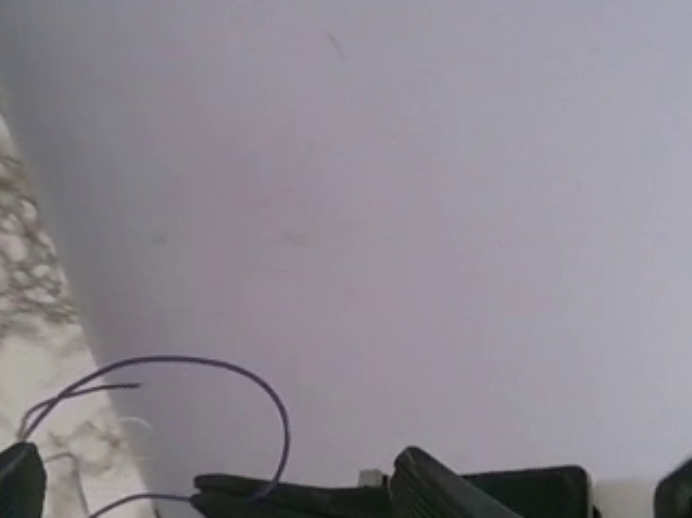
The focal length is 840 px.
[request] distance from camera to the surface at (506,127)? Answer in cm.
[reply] 67
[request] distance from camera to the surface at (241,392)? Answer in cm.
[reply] 76
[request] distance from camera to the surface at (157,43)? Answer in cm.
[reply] 71
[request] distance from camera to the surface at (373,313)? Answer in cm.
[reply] 72
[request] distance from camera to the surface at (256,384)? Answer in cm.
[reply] 75
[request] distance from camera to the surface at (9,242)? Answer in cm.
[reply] 62
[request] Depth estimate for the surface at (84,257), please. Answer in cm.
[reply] 76
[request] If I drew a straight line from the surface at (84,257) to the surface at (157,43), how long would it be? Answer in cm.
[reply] 20
